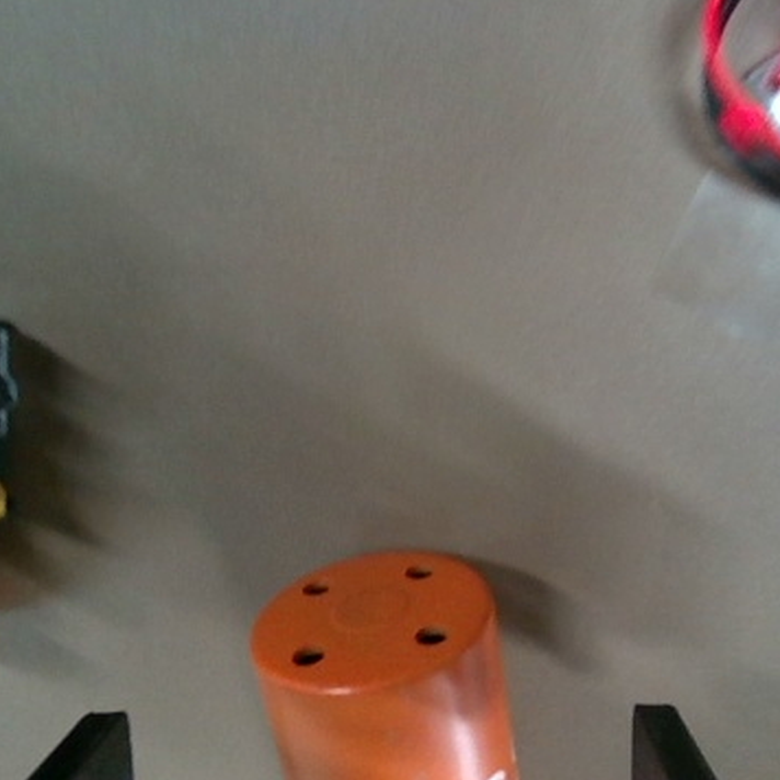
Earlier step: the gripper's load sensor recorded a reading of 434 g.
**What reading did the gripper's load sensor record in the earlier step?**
434 g

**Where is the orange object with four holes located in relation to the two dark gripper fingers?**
The orange object is between the two dark gripper fingers.

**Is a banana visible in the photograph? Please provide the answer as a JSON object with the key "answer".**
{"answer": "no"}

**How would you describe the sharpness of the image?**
Soft and slightly blurry

